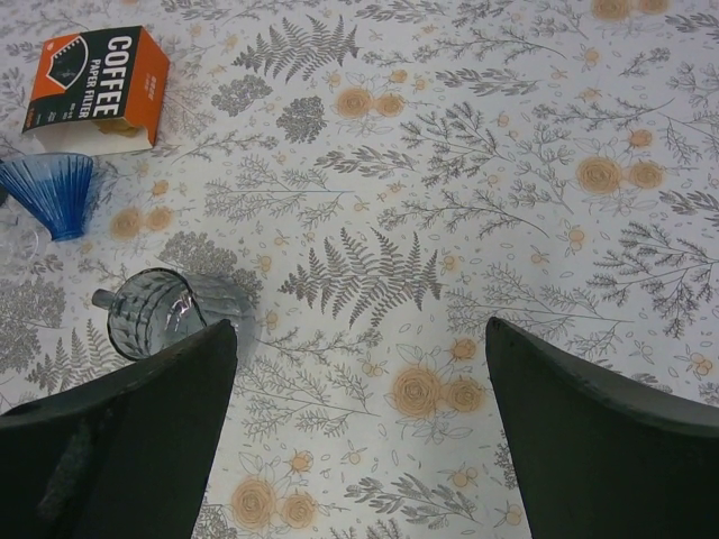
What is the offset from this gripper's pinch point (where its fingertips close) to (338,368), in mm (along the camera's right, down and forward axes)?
(-21, 67, 254)

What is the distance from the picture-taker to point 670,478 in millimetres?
60

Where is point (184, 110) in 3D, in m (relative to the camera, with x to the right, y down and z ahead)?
(-0.215, -0.197, 0.526)

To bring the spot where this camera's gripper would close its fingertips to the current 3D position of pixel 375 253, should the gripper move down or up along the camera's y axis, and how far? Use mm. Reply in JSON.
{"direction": "up", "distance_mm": 40}

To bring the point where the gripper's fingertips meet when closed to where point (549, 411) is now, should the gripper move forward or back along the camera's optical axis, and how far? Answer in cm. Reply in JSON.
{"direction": "back", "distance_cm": 5.1}

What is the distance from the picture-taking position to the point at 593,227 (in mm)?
400

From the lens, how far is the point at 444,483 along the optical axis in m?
0.36

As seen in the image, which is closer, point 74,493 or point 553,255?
point 74,493

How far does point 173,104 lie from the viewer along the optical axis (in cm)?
53.1

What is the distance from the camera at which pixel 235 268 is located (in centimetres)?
45.1

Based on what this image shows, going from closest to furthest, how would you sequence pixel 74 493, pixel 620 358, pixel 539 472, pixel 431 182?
pixel 74 493
pixel 539 472
pixel 620 358
pixel 431 182

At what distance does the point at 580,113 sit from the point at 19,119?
2.239ft

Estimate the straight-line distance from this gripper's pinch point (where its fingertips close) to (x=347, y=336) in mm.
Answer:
264

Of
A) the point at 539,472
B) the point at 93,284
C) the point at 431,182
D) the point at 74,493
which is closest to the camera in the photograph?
the point at 74,493

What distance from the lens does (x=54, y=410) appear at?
0.07 m

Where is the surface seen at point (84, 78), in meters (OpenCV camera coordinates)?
(-0.311, -0.219, 0.485)

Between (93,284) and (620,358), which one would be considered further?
(93,284)

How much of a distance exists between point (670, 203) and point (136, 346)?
18.89 inches

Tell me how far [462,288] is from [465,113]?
188mm

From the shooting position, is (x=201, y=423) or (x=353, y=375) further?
(x=353, y=375)

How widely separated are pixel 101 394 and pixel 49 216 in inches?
19.12

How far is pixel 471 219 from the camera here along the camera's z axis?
1.386 ft

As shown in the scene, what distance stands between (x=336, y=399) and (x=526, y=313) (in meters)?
0.18

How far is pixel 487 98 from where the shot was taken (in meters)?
0.46

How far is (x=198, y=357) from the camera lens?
11.5cm

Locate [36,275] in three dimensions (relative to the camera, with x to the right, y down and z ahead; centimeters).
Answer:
(-37.0, 0.2, 49.2)

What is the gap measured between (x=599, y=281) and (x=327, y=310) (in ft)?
0.81
